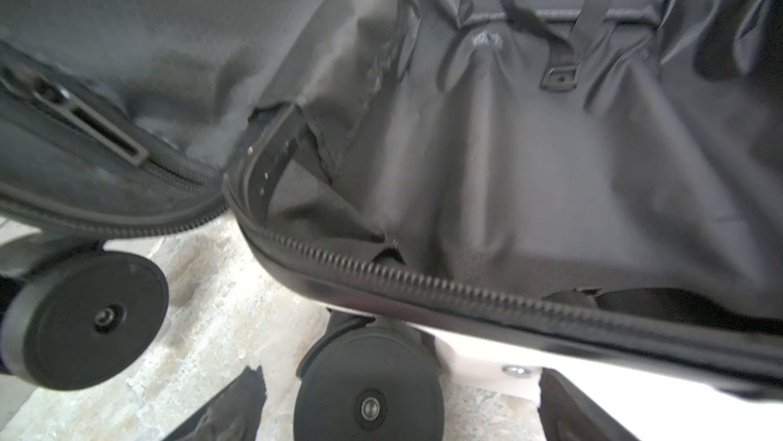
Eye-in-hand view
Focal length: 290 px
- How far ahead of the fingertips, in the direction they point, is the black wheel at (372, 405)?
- 0.2 inches
